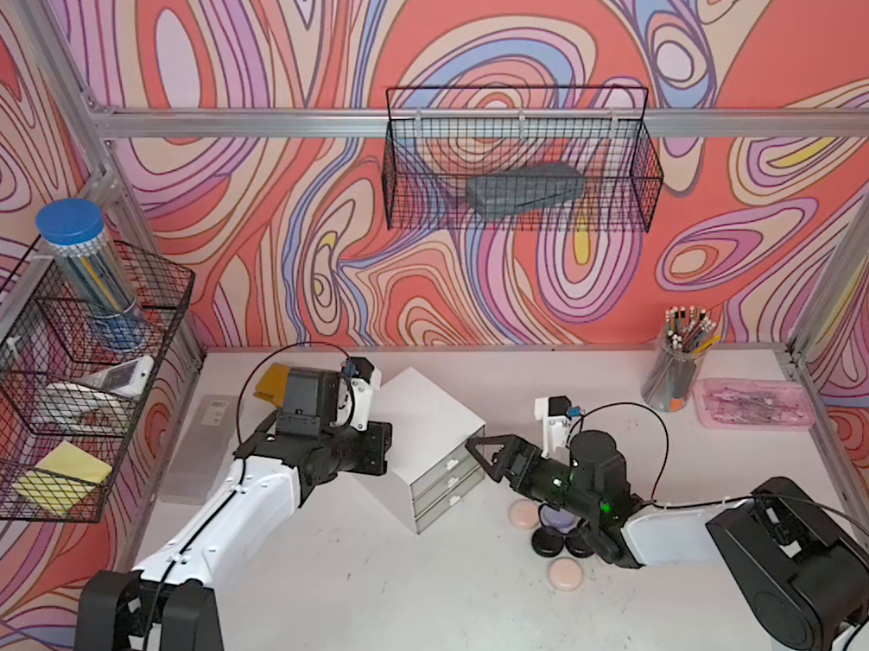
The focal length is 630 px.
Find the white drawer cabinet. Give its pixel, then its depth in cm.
(428, 467), 88.6 cm
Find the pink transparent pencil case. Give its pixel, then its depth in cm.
(726, 401), 113.3 cm
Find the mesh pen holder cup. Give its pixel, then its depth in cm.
(674, 376), 108.7 cm
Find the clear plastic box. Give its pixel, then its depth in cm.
(213, 424), 108.3 cm
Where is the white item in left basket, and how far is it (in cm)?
(135, 376), 74.1 cm
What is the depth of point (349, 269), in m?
1.129
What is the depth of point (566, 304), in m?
1.192
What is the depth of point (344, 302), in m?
1.184
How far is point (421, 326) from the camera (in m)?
1.225
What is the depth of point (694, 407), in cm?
113.2
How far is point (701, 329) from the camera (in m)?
1.044
